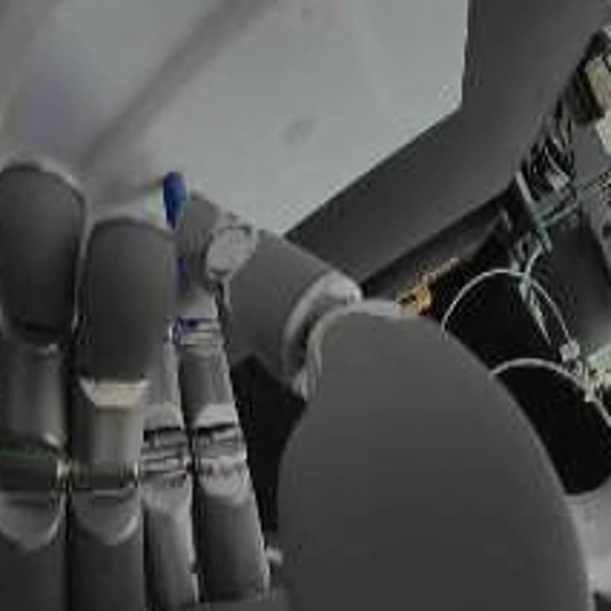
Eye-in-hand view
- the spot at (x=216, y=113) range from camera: 4.6 in
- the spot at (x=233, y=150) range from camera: 5.5 in
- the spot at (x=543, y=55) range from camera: 8.3 in
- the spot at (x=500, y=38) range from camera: 6.8 in
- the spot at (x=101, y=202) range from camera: 4.7 in
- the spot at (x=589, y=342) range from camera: 42.8 in
